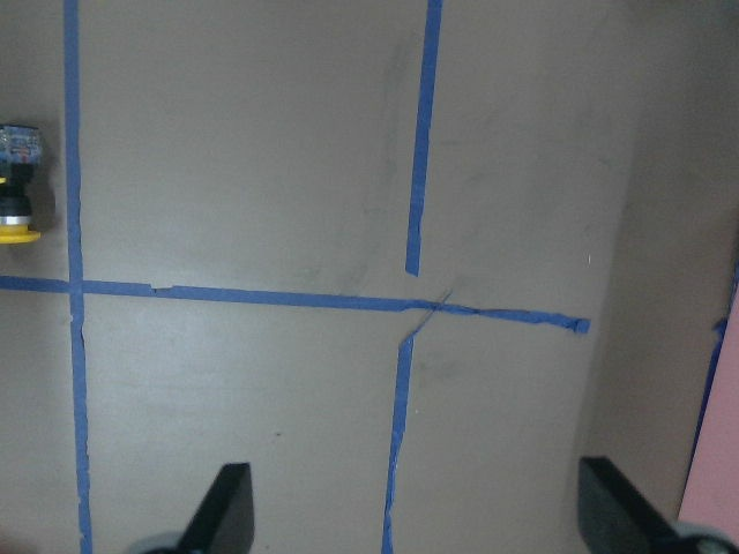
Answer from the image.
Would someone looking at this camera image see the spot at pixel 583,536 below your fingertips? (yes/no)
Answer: Yes.
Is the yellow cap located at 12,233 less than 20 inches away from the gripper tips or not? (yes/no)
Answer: Yes.
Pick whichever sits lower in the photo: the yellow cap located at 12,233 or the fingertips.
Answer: The fingertips.
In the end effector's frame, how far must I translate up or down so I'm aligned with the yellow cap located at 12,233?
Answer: Up: 2.6 inches.
